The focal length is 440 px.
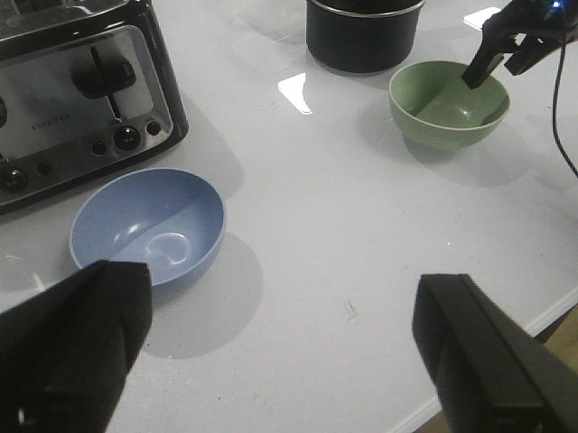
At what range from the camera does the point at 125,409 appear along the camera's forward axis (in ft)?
1.127

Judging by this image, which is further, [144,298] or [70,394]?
[144,298]

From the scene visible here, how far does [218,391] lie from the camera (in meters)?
0.351

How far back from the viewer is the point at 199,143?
21.46 inches

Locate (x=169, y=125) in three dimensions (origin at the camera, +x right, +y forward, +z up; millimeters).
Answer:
(-135, 497, 79)

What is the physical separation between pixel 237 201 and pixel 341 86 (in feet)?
0.820

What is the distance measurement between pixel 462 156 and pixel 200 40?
17.35 inches

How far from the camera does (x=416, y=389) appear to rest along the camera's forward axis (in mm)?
351

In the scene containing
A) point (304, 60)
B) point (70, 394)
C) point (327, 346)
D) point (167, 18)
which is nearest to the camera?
point (70, 394)

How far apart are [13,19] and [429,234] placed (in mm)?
435

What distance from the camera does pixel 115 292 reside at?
0.093 metres

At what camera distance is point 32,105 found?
410 mm

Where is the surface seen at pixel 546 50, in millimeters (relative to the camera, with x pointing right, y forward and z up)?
(268, 466, 152)

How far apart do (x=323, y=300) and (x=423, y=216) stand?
5.74 inches

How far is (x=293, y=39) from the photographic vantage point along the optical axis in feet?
2.318

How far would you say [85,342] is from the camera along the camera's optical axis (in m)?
0.078

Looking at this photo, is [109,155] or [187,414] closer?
[187,414]

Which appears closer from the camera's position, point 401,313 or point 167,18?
point 401,313

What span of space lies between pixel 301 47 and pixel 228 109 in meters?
0.183

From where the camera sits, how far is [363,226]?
45.4 cm

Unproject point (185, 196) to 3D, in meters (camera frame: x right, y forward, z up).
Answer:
(-0.105, 0.447, 0.000)

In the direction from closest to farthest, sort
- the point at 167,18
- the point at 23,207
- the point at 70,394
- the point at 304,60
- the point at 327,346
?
the point at 70,394 → the point at 327,346 → the point at 23,207 → the point at 304,60 → the point at 167,18
